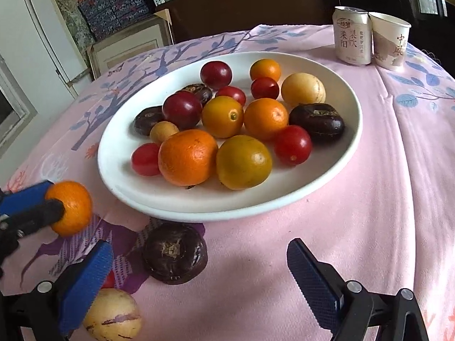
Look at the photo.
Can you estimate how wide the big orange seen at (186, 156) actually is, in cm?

Approximately 4.0 centimeters.

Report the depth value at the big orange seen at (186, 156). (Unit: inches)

About 5.7 inches.

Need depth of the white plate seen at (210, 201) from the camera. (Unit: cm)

The camera is 15.5 centimeters from the white plate seen at (210, 201).

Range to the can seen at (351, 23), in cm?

Around 19.0 centimeters.

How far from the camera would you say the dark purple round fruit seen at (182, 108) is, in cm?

The camera is 19.9 centimeters from the dark purple round fruit seen at (182, 108).

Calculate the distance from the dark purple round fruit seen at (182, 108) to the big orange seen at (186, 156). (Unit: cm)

7.6 centimeters or so.

